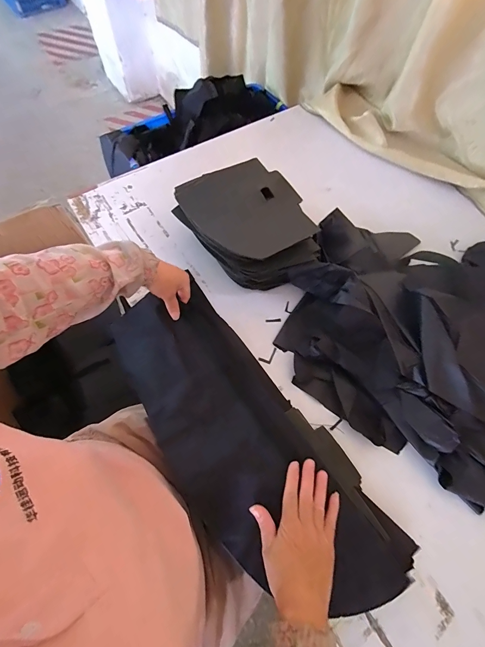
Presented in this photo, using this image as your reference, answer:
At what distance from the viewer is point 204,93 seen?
100.7 centimetres

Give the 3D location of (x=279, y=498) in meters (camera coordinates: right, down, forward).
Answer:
(0.052, 0.246, 0.433)

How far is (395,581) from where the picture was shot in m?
0.394

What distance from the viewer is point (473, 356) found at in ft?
1.609

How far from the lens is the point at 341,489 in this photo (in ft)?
1.492

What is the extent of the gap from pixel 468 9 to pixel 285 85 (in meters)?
0.571

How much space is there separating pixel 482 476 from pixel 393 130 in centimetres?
81.8

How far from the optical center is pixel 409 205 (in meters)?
0.735

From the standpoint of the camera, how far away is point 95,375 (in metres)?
1.040

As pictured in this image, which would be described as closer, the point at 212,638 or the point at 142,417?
the point at 212,638

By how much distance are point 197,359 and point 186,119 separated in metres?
0.885

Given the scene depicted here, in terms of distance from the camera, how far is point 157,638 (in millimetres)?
223

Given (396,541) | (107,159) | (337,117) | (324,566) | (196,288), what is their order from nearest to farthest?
(324,566)
(396,541)
(196,288)
(337,117)
(107,159)

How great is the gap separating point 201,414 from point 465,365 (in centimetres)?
42.9

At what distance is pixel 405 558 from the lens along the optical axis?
0.417 meters

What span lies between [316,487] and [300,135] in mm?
819

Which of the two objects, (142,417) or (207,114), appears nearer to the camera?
(142,417)

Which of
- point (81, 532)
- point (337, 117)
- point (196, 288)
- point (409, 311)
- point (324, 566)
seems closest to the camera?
point (81, 532)

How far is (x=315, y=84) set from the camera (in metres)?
0.997

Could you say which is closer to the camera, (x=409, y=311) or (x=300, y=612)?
(x=300, y=612)

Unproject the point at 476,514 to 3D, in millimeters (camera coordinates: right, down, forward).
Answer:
(347, 283, 456)

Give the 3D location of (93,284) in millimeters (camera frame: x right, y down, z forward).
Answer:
(-197, -52, 406)

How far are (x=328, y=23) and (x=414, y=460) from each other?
3.689 feet
